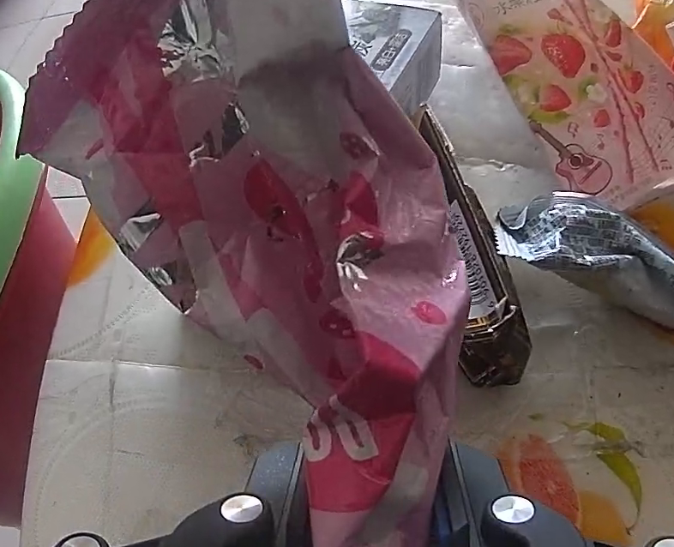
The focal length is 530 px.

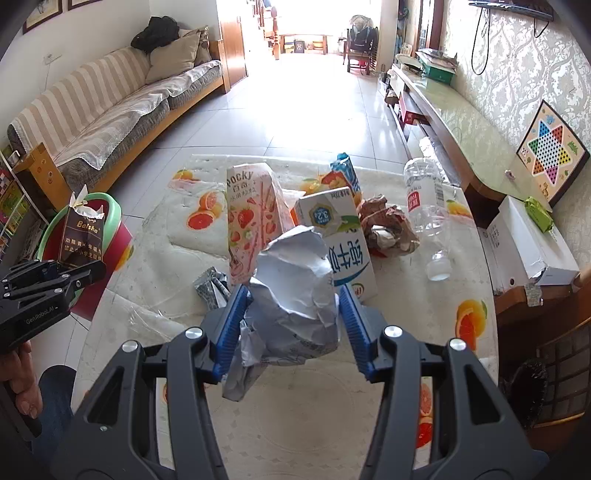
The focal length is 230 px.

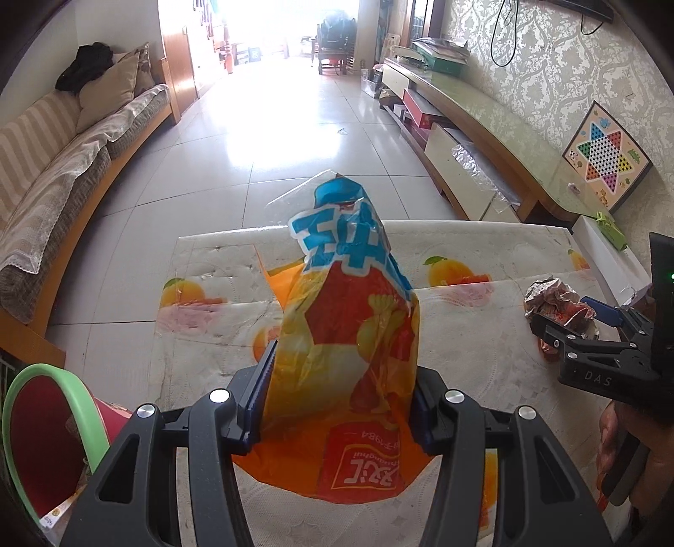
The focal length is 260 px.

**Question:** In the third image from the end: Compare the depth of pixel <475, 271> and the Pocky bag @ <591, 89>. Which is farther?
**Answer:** Pocky bag @ <591, 89>

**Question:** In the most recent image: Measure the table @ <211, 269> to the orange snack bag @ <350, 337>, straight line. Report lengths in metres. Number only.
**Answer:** 0.183

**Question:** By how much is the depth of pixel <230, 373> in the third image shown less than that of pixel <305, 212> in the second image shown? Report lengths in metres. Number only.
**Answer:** 0.037

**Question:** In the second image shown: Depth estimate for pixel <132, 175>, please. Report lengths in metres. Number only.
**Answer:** 1.139

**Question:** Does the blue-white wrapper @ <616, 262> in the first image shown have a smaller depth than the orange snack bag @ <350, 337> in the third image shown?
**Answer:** No.

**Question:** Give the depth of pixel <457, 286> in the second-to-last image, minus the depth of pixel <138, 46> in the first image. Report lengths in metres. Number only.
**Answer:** 0.145

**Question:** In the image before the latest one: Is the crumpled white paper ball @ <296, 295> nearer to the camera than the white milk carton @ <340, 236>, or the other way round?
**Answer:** crumpled white paper ball

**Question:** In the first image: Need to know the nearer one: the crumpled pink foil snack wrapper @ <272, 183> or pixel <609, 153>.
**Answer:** crumpled pink foil snack wrapper @ <272, 183>

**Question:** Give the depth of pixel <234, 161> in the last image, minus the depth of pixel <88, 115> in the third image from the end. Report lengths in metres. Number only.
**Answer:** 0.982

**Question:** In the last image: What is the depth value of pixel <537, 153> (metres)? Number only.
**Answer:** 0.549

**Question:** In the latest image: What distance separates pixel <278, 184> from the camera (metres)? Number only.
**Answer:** 0.975

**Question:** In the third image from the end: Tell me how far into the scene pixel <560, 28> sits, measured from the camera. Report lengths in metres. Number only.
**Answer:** 0.197

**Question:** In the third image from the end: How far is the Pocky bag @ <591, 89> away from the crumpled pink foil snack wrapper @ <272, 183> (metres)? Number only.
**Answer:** 0.162

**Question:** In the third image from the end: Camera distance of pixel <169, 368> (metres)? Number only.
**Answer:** 0.170

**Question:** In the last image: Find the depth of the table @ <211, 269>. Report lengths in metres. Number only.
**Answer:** 0.212

